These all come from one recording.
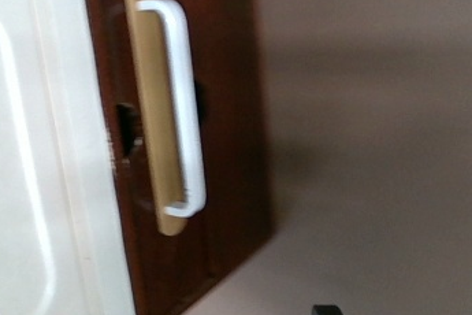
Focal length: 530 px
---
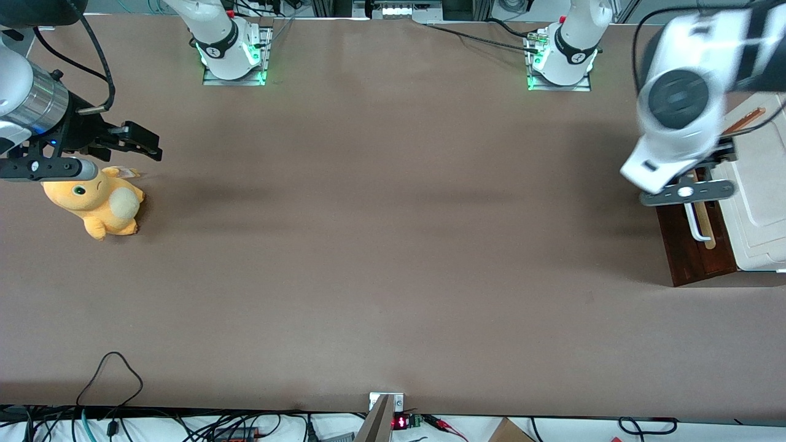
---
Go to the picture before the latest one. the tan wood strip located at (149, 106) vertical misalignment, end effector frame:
2 centimetres up.
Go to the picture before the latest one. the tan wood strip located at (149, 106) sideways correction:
2 centimetres left.
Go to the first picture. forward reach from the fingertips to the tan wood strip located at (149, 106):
25 centimetres.
